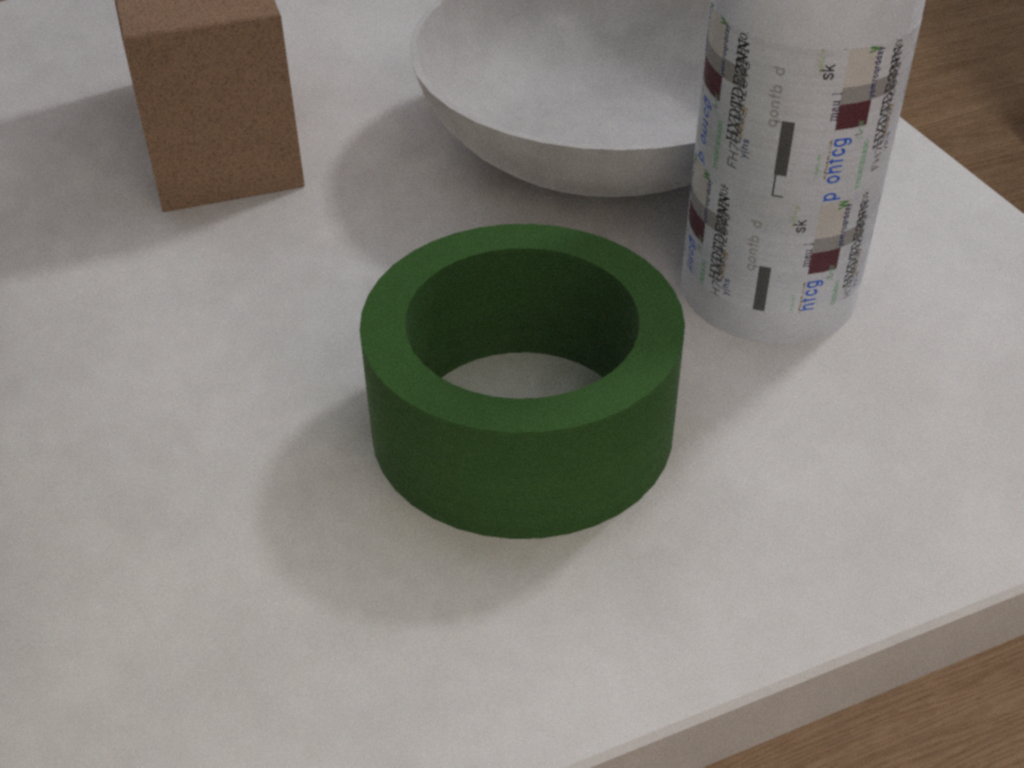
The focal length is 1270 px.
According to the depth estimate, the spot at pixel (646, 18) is 610 millimetres from the camera.
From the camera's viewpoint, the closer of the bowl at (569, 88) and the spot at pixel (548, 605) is the spot at pixel (548, 605).
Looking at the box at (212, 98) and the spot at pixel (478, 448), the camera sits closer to the spot at pixel (478, 448).
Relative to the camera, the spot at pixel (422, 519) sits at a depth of 412 millimetres.
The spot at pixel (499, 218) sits 535 millimetres from the camera.
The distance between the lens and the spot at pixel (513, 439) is 375 millimetres.
